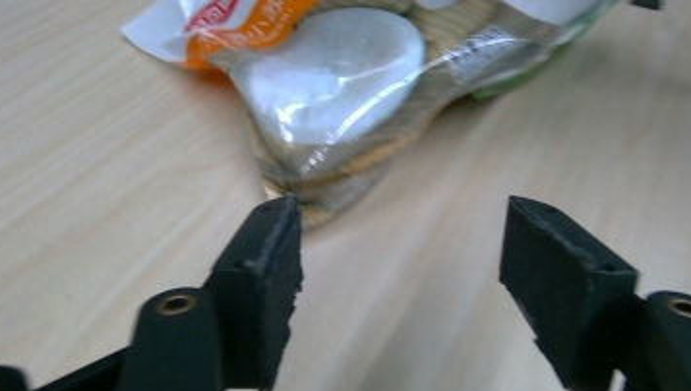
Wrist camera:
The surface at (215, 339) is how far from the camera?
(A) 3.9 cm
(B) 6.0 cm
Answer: (B) 6.0 cm
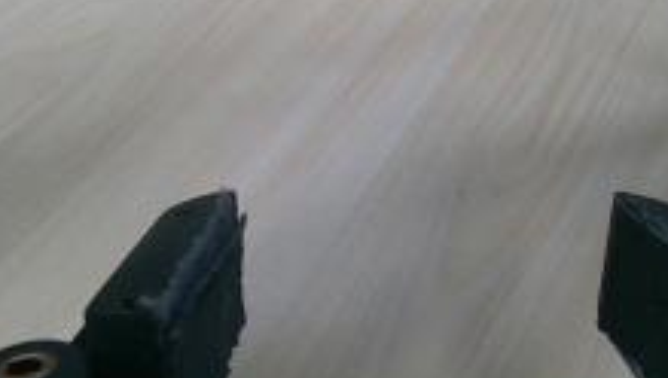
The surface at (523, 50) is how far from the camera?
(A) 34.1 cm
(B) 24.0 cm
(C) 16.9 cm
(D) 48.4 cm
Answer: (B) 24.0 cm
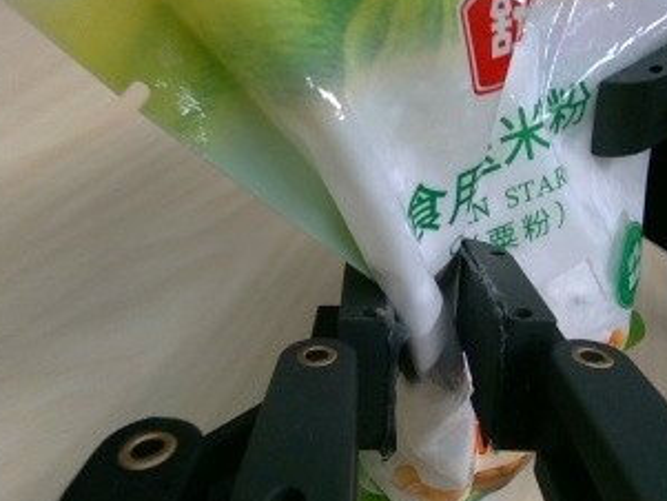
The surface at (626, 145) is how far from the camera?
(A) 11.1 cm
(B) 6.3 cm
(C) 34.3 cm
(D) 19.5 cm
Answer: (A) 11.1 cm
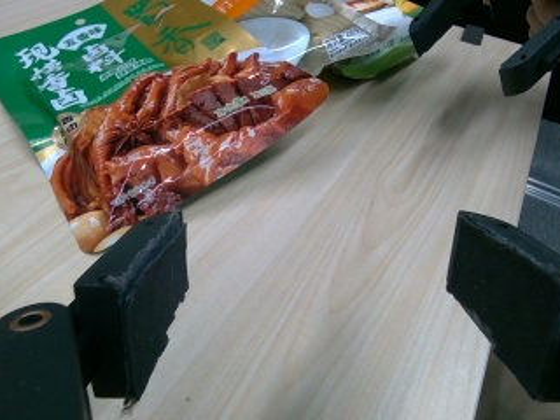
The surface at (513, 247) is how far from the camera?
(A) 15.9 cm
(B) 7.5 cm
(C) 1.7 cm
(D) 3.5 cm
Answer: (B) 7.5 cm
